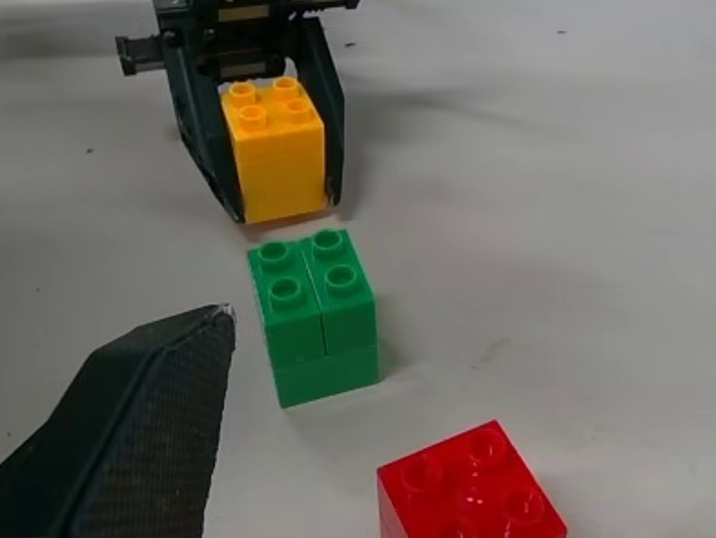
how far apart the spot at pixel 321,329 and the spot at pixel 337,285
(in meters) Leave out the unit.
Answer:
0.013
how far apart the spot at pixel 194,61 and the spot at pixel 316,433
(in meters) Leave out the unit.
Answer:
0.141
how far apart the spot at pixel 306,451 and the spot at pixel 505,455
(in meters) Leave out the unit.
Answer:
0.066
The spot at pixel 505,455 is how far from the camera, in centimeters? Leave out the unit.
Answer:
15.1
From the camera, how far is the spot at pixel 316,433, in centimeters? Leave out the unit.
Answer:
20.2
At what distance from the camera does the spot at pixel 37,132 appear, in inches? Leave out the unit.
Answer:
12.4
